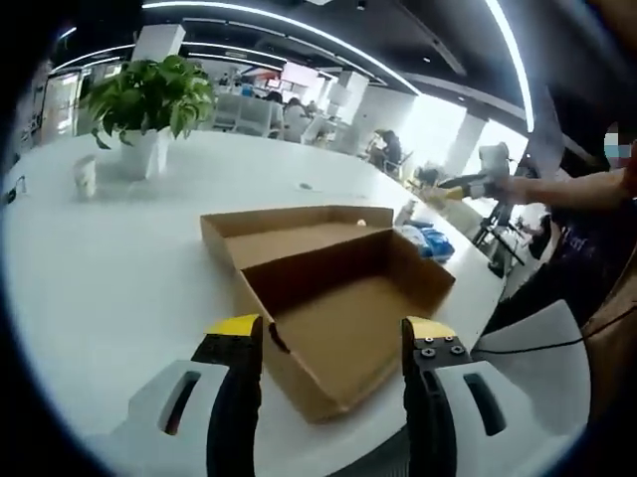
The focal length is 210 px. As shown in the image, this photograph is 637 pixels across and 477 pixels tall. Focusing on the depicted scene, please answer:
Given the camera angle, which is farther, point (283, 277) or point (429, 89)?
point (429, 89)

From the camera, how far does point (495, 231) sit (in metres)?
0.789

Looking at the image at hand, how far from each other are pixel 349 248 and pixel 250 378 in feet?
0.833

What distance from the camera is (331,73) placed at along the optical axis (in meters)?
5.280

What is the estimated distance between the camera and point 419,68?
351.6 centimetres

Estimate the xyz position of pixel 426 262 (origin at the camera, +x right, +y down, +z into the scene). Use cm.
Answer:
(17.2, 5.5, 33.7)

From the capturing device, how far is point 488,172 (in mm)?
347

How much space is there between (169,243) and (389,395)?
382 millimetres

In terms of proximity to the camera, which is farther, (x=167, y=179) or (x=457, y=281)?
(x=457, y=281)

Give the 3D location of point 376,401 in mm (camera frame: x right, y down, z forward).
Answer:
(59, 204, 185)

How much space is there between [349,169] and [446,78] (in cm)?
448.4

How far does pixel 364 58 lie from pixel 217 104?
3.875 meters

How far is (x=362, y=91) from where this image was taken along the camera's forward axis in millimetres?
5479

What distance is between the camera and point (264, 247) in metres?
0.283

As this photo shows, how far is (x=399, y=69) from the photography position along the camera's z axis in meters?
3.912

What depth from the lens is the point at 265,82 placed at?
482.0cm

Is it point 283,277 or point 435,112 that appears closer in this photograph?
point 283,277
